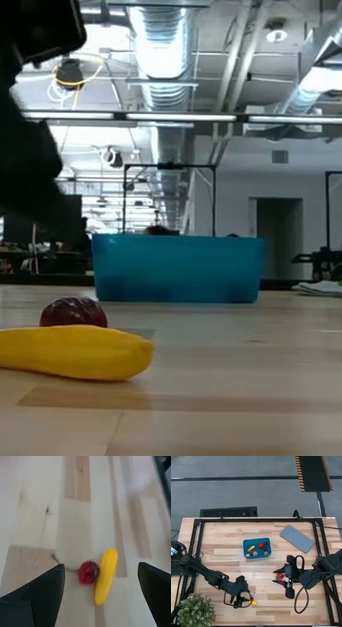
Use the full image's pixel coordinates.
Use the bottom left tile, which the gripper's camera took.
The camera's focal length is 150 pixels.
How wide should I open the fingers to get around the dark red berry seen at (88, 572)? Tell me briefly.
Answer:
Looks like 21 mm.
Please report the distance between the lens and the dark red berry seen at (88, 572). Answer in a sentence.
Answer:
I'd estimate 153 mm.
